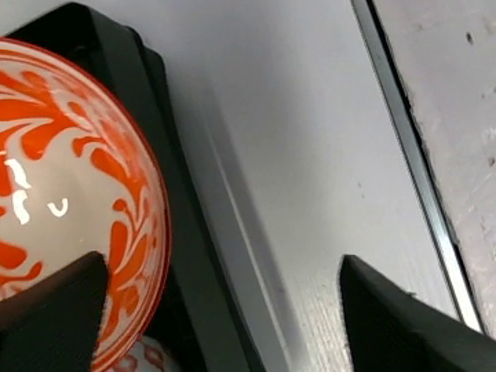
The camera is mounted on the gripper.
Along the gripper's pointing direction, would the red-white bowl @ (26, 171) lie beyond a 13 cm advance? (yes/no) No.
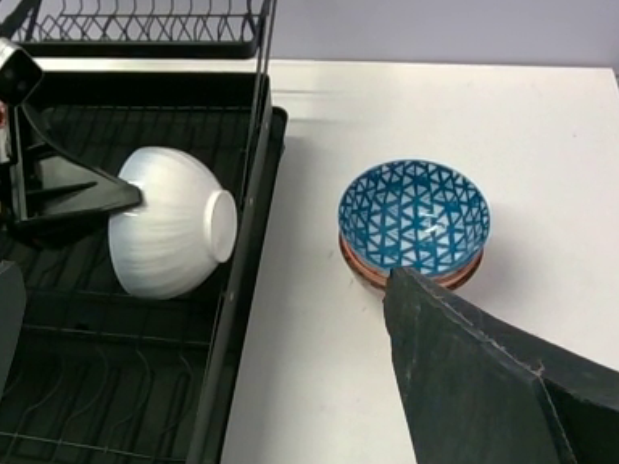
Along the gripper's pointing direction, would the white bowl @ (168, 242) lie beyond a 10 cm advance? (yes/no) Yes.
